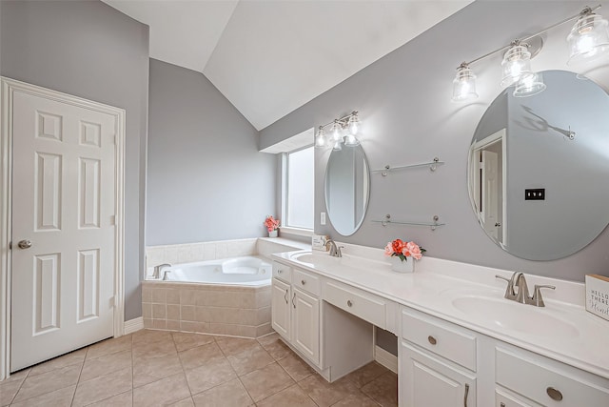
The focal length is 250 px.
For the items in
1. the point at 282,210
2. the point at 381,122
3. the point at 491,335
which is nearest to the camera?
the point at 491,335

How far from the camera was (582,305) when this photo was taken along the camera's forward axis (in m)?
1.12

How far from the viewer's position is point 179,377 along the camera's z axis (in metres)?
1.84

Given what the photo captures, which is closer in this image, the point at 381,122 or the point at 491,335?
the point at 491,335

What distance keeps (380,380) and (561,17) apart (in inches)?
92.4

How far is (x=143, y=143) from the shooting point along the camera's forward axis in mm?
2580

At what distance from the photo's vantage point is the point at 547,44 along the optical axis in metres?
1.24

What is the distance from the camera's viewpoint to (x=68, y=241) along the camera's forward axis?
2102mm

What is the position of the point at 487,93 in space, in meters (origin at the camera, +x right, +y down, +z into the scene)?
(1.04, -0.62, 1.44)

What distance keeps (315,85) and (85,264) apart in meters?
2.73

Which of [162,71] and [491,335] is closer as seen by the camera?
[491,335]

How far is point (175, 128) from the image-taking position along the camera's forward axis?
3.34 meters

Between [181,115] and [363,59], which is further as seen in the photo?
[181,115]

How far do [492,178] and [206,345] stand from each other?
2547mm

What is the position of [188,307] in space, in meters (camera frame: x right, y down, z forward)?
(-1.15, 1.03, 2.51)

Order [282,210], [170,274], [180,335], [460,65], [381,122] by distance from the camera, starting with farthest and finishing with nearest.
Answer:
[282,210] → [170,274] → [180,335] → [381,122] → [460,65]

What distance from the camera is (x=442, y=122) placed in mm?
1659

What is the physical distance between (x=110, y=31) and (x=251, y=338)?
3171 mm

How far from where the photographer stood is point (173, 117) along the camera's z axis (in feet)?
10.9

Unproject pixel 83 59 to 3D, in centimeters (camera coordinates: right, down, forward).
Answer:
(-192, -125, 220)

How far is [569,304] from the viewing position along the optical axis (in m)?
1.14

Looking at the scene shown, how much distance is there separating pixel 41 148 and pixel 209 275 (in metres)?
2.11

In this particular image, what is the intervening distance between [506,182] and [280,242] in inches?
106
